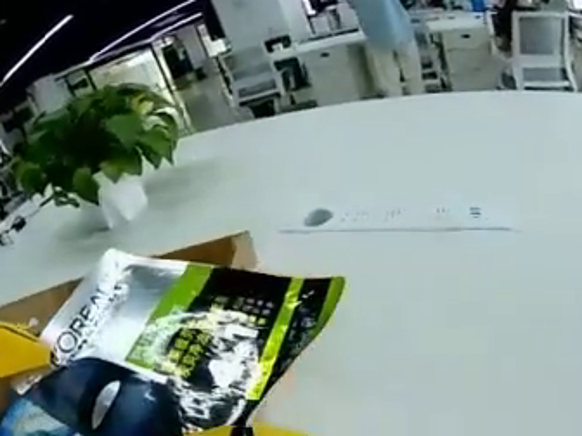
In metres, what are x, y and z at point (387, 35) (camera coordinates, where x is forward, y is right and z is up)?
(2.314, 0.712, 1.309)

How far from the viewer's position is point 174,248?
55.0 centimetres

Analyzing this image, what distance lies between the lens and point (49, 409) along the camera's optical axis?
0.450 feet

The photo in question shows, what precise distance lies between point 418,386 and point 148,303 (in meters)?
0.21

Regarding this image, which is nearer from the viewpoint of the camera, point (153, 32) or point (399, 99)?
point (399, 99)

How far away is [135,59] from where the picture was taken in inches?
213.05

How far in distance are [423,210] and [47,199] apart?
4.480 feet

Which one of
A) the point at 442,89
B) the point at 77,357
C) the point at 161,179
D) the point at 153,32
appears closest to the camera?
the point at 77,357

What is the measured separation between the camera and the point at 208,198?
2.229 feet

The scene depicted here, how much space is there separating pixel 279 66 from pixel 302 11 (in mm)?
2506

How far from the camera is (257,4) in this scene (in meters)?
4.68

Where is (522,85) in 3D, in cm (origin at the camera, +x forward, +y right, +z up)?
(184.5, 145.9, 86.6)

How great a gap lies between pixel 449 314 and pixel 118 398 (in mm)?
275

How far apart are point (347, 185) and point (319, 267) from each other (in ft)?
0.62

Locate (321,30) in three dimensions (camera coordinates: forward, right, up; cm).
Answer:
(489.2, 52.1, 278.6)

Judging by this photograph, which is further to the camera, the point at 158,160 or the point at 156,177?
the point at 156,177

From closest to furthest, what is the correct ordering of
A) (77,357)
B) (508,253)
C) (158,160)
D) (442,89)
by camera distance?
1. (77,357)
2. (508,253)
3. (158,160)
4. (442,89)

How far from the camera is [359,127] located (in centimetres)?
77.7

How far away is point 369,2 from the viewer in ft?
7.27

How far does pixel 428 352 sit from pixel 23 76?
6.88 meters

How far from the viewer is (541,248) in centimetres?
32.8

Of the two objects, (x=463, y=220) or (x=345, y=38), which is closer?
(x=463, y=220)

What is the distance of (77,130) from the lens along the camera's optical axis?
0.57 meters
